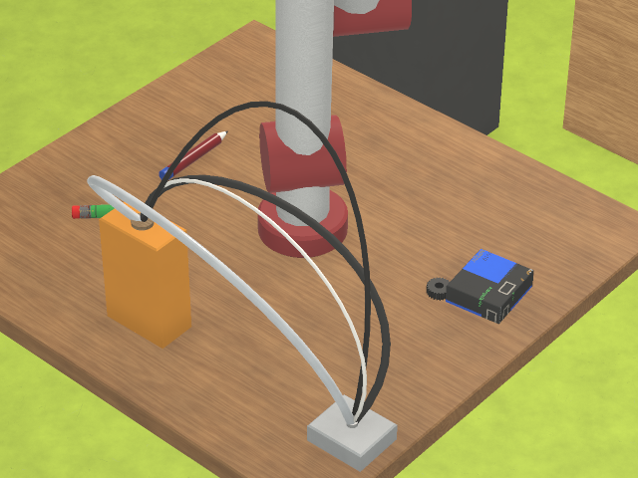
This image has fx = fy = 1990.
point 362,465 distance to camera:
2.20m
nearest pick (point 154,243, point 143,169):
Point 154,243
farthest of the gear at pixel 437,288 and point 523,422:
Point 523,422
lens-to-box at pixel 489,286 distance:
2.41m
the marker at pixel 195,153 camera range:
2.63m
point 509,304 vs point 548,356 closest:
Point 509,304
distance from camera to point 318,174:
2.42m
the gear at pixel 437,288 / the marker at pixel 195,153 distance:
0.41m
